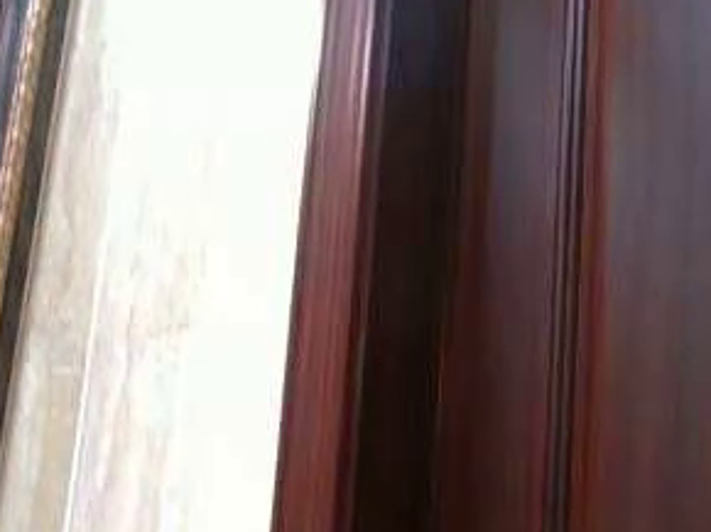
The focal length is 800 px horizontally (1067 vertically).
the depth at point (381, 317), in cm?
Close to 69 cm.
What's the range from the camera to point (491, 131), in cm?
76 cm from the camera.
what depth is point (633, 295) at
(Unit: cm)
It's roughly 61 cm from the lens.
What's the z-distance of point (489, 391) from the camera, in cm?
Maybe 69 cm.
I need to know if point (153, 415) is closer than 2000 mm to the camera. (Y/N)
Y.
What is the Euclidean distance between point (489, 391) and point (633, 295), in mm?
That's roughly 145 mm.
